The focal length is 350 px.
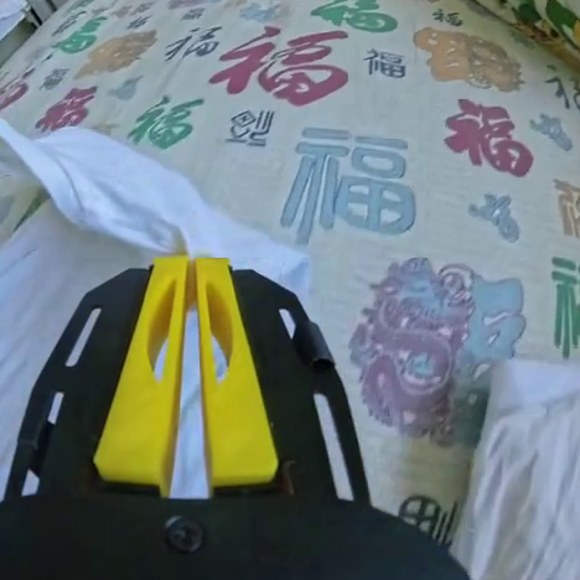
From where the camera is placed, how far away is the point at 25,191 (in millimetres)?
388

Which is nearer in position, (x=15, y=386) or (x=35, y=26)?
(x=15, y=386)

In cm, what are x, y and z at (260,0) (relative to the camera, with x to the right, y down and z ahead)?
(-1.8, -54.8, 53.3)

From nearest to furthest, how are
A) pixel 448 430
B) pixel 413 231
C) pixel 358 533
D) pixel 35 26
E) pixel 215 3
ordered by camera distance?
pixel 358 533 < pixel 448 430 < pixel 413 231 < pixel 215 3 < pixel 35 26

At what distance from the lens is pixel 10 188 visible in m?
0.39

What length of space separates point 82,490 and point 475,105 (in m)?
0.52

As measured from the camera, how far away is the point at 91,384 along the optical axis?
0.07m

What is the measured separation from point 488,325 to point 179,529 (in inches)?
12.44

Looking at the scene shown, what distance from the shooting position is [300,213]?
1.116ft

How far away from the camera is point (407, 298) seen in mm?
305

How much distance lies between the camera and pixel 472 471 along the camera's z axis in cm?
25.2

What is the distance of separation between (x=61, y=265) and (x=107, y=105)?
28.9 centimetres

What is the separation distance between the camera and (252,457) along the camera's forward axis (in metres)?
0.06

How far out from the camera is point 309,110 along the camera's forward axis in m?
0.40

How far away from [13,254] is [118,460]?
16.63 inches

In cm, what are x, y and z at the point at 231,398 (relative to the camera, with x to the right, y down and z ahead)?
(-1.2, 2.3, 7.2)

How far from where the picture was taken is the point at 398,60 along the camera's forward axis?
0.44m

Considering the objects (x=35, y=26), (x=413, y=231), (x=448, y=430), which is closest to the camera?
(x=448, y=430)

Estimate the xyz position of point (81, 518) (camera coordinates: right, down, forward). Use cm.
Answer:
(-3.0, 3.7, 4.1)

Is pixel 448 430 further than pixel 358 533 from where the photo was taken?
Yes

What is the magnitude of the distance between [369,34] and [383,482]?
580 mm

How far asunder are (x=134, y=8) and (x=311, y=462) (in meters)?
0.96

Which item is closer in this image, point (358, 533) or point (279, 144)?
point (358, 533)
